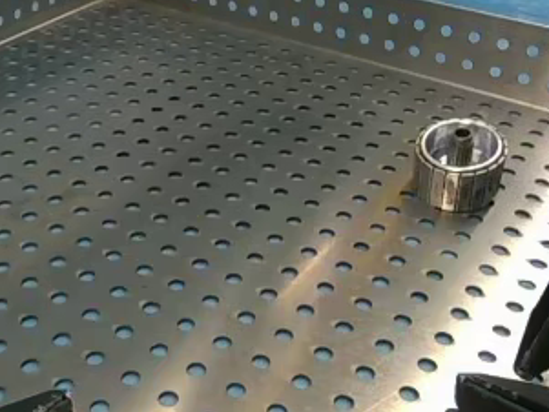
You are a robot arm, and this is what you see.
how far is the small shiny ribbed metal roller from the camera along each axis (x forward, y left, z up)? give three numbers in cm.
(30.2, -10.9, 6.5)
